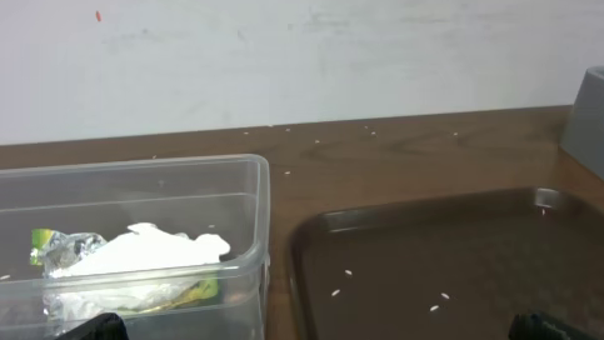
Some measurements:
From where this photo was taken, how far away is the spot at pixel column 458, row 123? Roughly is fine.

Roughly 0.59 m.

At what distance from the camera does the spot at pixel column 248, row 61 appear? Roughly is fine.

Roughly 0.57 m.

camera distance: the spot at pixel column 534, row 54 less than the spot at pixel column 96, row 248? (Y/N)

N.

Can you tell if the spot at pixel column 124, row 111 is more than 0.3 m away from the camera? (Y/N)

Y.

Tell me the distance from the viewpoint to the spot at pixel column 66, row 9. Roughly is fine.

Roughly 0.53 m.

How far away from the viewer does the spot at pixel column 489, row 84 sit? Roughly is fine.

Roughly 0.61 m.

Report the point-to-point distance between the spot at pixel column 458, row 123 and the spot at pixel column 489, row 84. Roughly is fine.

Roughly 0.08 m.

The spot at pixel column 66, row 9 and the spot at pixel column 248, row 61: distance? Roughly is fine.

Roughly 0.23 m.

